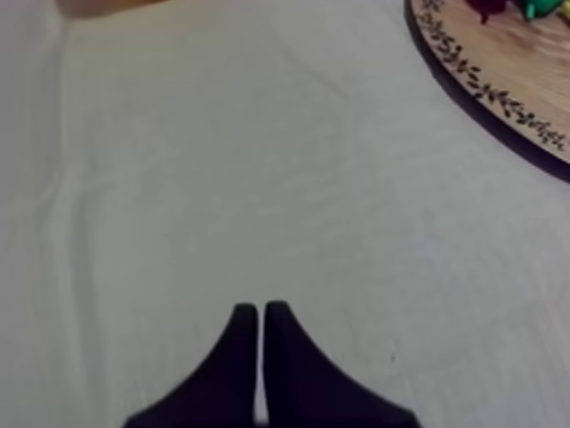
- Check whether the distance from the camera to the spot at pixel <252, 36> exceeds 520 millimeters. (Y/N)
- N.
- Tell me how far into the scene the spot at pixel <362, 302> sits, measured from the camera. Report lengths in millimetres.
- 249 millimeters.
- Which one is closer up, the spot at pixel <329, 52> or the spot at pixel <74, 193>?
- The spot at pixel <74, 193>.
